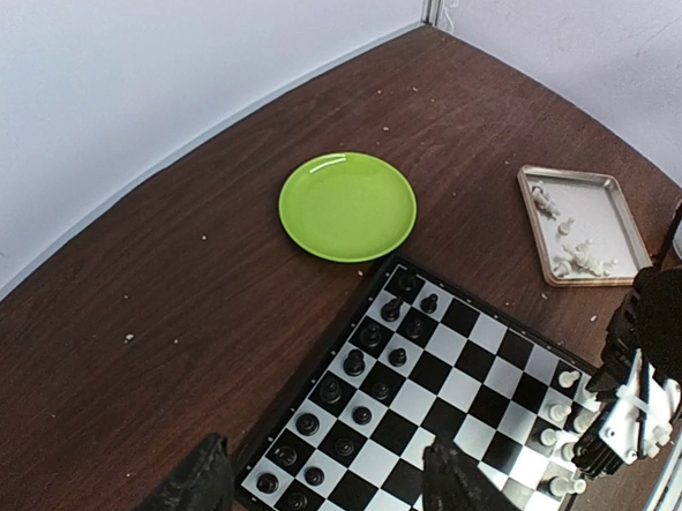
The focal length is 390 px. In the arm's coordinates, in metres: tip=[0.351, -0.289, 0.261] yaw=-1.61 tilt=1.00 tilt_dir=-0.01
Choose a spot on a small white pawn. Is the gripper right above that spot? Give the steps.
Small white pawn: at (568, 377)
Spot straight below the gripper: (336, 469)
Offset right in the picture ≈ 0.226 m
Offset up in the picture ≈ 0.064 m
Picture right, in the arm's axes = (cos(yaw), sin(yaw)) = (cos(-1.61), sin(-1.61)) = (-0.039, -0.999)
Picture up, in the arm's axes = (-sin(yaw), cos(yaw)) = (0.999, -0.039)
Move = offset right · picture right + offset up · picture up = 0.226 · (-0.039, -0.999) + 0.064 · (0.999, -0.039) = (0.055, -0.228) m
Target = tip + move = (0.351, -0.289) + (0.055, -0.228) = (0.406, -0.517) m
Length of the move = √(0.055² + (-0.228)²) = 0.235 m
Lined up (within 0.02 m)? 0.235 ≥ 0.02, so no
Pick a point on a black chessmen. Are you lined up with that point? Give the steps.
Black chessmen: at (390, 310)
Spot straight below the gripper: (336, 469)
Offset right in the picture ≈ 0.051 m
Offset up in the picture ≈ 0.139 m
Picture right, in the arm's axes = (cos(yaw), sin(yaw)) = (cos(-1.61), sin(-1.61)) = (-0.039, -0.999)
Picture up, in the arm's axes = (-sin(yaw), cos(yaw)) = (0.999, -0.039)
Move = offset right · picture right + offset up · picture up = 0.051 · (-0.039, -0.999) + 0.139 · (0.999, -0.039) = (0.137, -0.056) m
Target = tip + move = (0.351, -0.289) + (0.137, -0.056) = (0.488, -0.345) m
Length of the move = √(0.137² + (-0.056)²) = 0.148 m
Lined up (within 0.02 m)? 0.148 ≥ 0.02, so no
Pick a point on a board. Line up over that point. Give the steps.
Board: at (476, 383)
Spot straight below the gripper: (336, 469)
Offset right in the picture ≈ 0.126 m
Offset up in the picture ≈ 0.070 m
Picture right, in the arm's axes = (cos(yaw), sin(yaw)) = (cos(-1.61), sin(-1.61)) = (-0.039, -0.999)
Picture up, in the arm's axes = (-sin(yaw), cos(yaw)) = (0.999, -0.039)
Move = offset right · picture right + offset up · picture up = 0.126 · (-0.039, -0.999) + 0.070 · (0.999, -0.039) = (0.065, -0.129) m
Target = tip + move = (0.351, -0.289) + (0.065, -0.129) = (0.416, -0.418) m
Length of the move = √(0.065² + (-0.129)²) = 0.144 m
Lined up before moving (within 0.02 m)? 0.144 ≥ 0.02, so no
